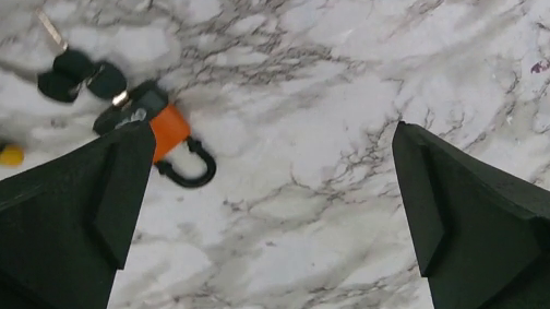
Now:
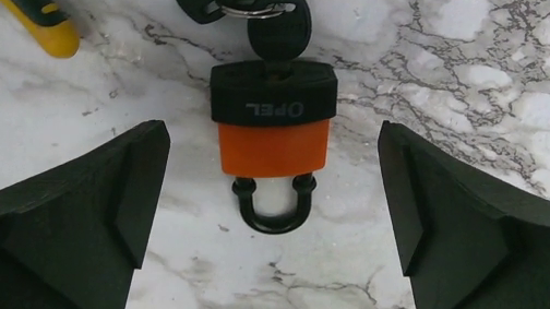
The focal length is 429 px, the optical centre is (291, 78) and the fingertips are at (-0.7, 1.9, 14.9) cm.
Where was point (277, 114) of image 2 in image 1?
[134, 122]
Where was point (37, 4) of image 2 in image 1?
out of view
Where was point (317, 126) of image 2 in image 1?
[163, 113]
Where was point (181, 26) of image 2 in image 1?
[67, 110]
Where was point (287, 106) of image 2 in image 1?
[135, 114]
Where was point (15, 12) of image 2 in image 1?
out of view
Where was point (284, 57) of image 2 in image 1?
[118, 92]
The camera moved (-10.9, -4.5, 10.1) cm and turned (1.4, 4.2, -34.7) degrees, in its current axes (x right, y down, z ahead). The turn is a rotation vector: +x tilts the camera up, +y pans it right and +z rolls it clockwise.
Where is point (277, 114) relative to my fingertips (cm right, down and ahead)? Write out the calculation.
Match in image 1: (134, 122)
Lens distortion: small
With the camera's turn undone = (134, 122) rotated by (-1.4, -4.2, 34.7) degrees = (99, 24)
Disparity in x = 99 - 277 = -178 px
Pixels from centre = 99 - 291 = -192 px
Depth = (focal length * move right - pixels from centre * move ahead) / disparity = (429 * (-10.9) - (-192) * 10.1) / (-178) = (-4676.1 - (-1939.2)) / (-178) = -2736.9 / (-178) = 15.4 cm
Right of the camera = (x - centre x) * depth / focal length = (277 - 291) * 15.4 / 429 = -0.5 cm
Down from the camera = (y - centre y) * depth / focal length = (114 - 78) * 15.4 / 429 = 1.3 cm
Offset = (right, down, depth) - fingertips = (-0.5, 1.3, 15.4) - (-0.7, 1.9, 14.9) = (0.2, -0.6, 0.5) cm
Would closing now pinch that exact spot? maybe
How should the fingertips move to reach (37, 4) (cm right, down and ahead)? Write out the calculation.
Match in image 1: out of view, so can't triangulate
Depth: about 13.9 cm
Right of the camera = (x - centre x) * depth / focal length = (37 - 291) * 13.9 / 429 = -8.2 cm
Down from the camera = (y - centre y) * depth / focal length = (4 - 78) * 13.9 / 429 = -2.4 cm
Offset = (right, down, depth) - fingertips = (-8.2, -2.4, 13.9) - (-0.7, 1.9, 14.9) = (-7.5, -4.3, -1.0) cm
Would closing now pinch that exact spot? no
